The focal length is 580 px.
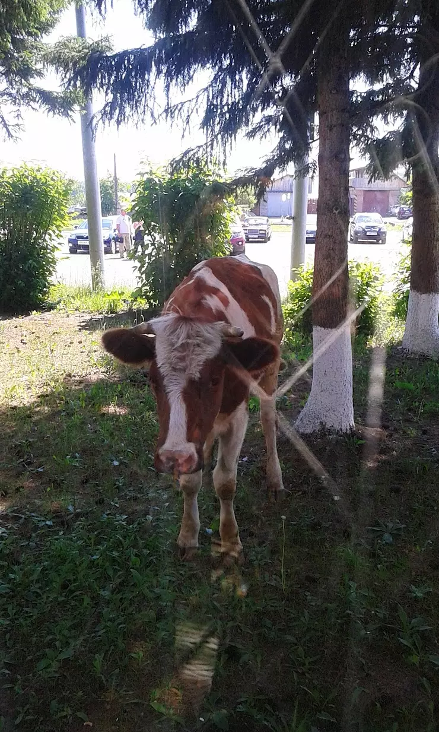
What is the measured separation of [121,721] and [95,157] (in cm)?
1249

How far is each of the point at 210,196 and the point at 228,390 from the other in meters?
4.26

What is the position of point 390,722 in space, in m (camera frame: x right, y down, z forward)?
(0.72, 1.50, 2.43)

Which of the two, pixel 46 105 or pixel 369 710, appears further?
pixel 46 105

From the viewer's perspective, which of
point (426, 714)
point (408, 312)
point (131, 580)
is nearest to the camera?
point (426, 714)

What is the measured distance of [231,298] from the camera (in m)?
4.00

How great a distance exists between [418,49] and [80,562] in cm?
571

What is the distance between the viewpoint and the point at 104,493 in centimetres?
444

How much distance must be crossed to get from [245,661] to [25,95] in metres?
11.9

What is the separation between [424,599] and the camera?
3.18m

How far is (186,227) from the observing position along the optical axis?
10.0 metres

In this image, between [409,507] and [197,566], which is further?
[409,507]

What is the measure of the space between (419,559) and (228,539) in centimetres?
119

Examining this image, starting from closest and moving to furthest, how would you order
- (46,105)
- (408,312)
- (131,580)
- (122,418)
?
(131,580) < (122,418) < (408,312) < (46,105)

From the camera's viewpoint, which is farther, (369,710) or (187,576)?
(187,576)

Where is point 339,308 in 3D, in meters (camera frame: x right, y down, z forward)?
(1.05, -0.51, 5.07)

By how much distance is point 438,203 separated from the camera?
743 cm

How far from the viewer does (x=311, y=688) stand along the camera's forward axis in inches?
102

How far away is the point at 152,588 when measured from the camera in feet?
10.8

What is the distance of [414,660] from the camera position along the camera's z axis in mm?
2693

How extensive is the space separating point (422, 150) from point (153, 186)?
4.92 m

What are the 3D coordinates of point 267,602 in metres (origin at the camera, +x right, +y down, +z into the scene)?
(0.27, 1.30, 3.17)

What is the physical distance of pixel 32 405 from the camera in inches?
248
